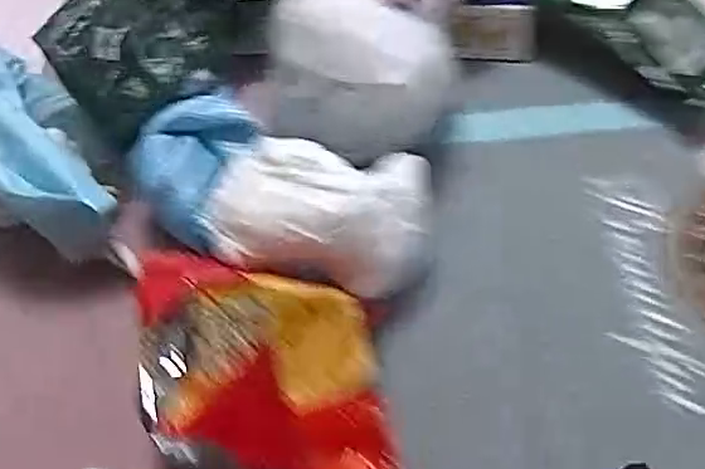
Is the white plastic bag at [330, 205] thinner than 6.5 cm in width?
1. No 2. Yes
2

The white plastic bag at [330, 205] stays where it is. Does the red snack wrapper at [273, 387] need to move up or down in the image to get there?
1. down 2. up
2

